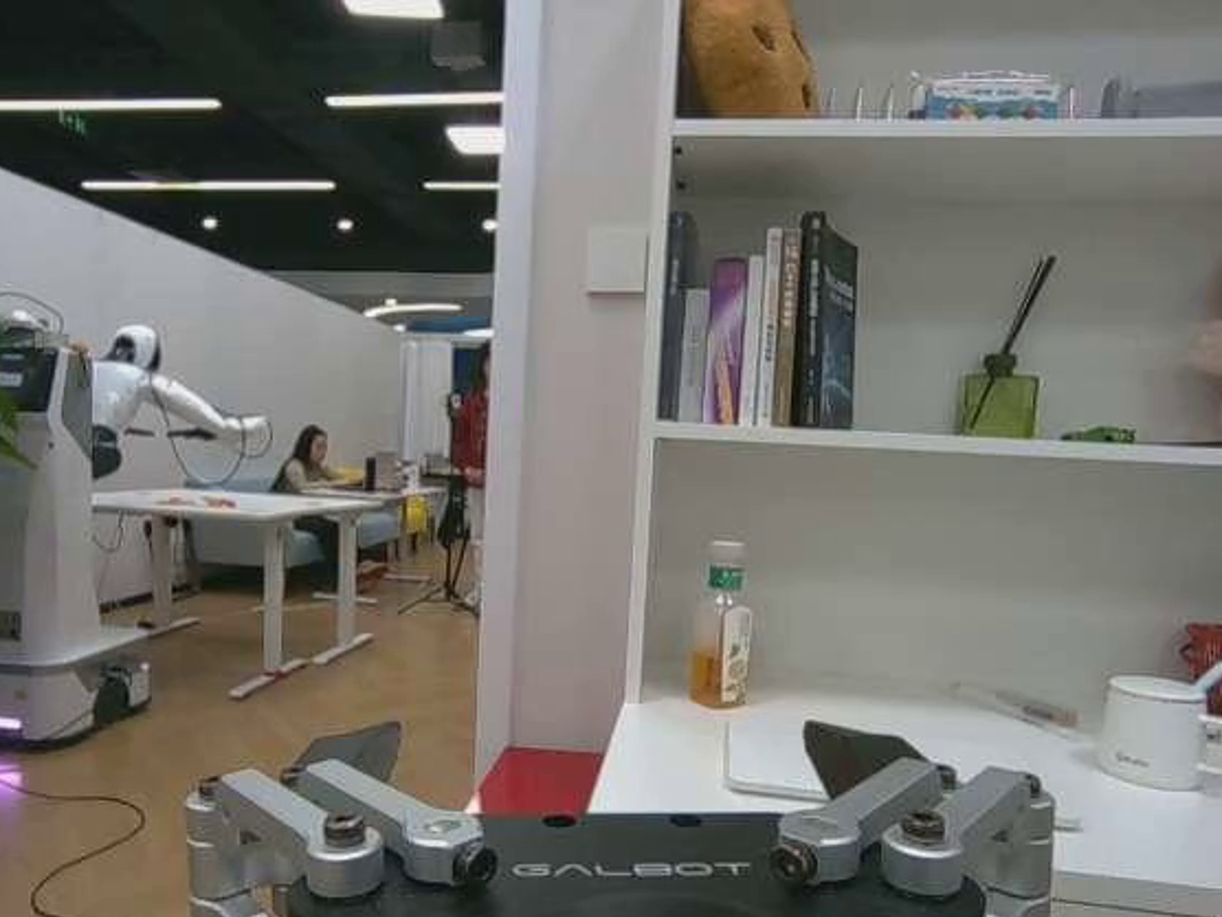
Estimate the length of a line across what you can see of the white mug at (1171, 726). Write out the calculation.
Physical span ≈ 10.7 cm
Opposite edges: (1160, 788), (1180, 682)
Span in the image = √((1180 - 1160)² + (788 - 682)²) = 108 px
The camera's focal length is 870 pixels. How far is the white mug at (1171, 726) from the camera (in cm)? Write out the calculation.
Depth = focal length × physical span / span in the image = 870 × 10.7 / 108 = 86.2 cm
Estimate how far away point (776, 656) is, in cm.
125.9
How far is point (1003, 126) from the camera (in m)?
0.927
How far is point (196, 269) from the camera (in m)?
5.405
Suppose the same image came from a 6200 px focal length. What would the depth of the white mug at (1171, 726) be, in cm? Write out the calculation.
Depth = focal length × physical span / span in the image = 6200 × 10.7 / 108 = 614.3 cm
